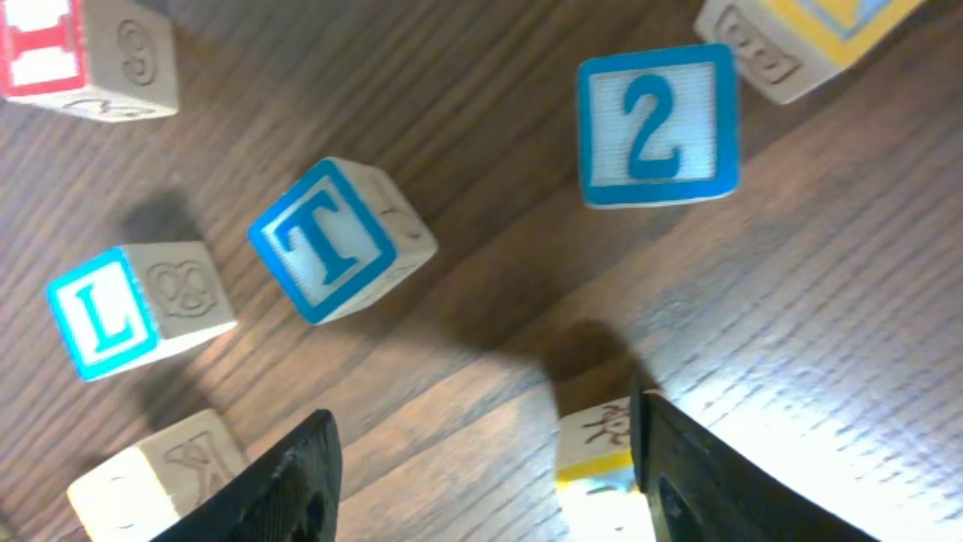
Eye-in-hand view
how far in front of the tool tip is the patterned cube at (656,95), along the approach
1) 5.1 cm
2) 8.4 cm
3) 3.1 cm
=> 3
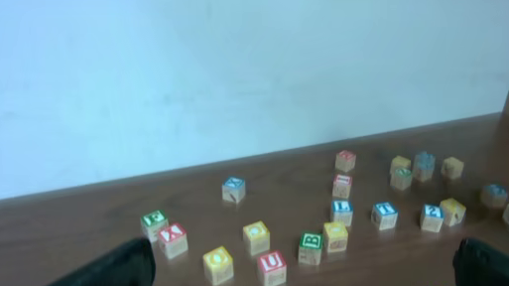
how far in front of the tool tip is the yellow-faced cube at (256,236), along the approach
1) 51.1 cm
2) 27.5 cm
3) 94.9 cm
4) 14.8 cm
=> 2
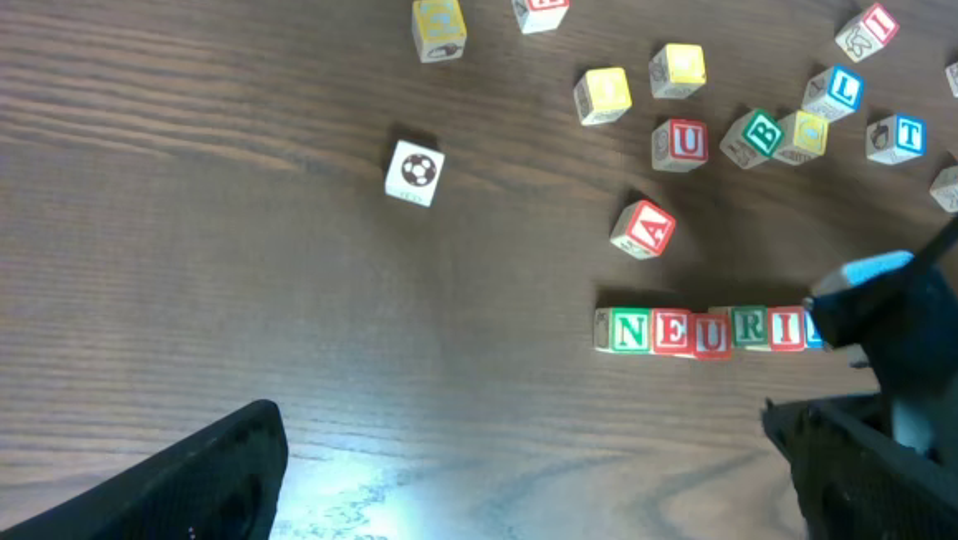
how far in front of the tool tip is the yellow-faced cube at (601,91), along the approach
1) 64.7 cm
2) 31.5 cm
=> 2
